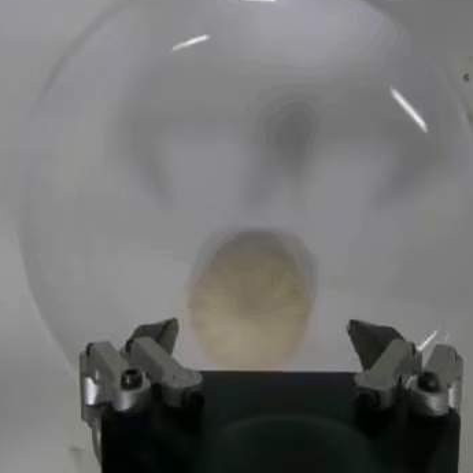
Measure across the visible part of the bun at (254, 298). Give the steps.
Physical span ≈ 8.6 cm
Edges: (189, 298), (310, 298)
Span in the image = 310 - 189 = 121 px
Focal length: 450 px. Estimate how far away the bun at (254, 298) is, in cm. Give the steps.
Distance = focal length × physical span / span in the image = 450 × 8.6 / 121 = 32.0 cm
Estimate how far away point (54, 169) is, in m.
0.306
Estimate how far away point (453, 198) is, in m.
0.320
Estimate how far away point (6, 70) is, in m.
0.312
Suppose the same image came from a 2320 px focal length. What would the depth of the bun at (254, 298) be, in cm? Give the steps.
Distance = focal length × physical span / span in the image = 2320 × 8.6 / 121 = 164.9 cm
